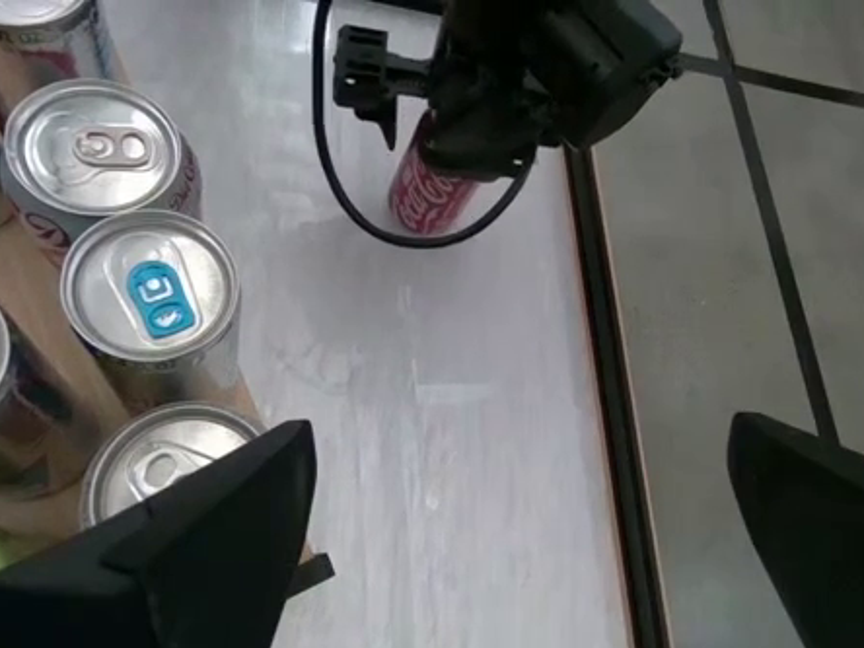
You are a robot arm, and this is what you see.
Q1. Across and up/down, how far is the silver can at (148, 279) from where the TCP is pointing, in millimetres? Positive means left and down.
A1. (107, -6)

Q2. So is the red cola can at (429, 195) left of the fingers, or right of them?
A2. left

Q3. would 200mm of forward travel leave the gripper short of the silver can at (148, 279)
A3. no

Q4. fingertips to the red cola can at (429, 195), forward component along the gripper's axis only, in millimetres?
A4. 370

